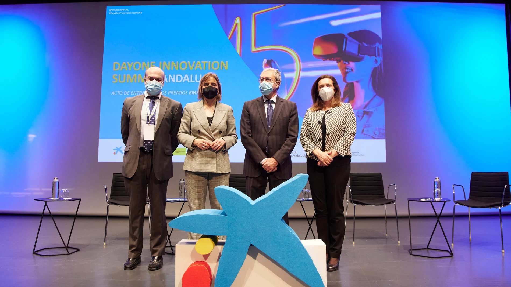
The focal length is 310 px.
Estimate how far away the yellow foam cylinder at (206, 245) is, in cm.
166.7
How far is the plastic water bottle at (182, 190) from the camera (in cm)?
343.9
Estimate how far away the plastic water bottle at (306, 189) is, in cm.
346.7
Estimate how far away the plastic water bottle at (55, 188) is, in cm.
304.7
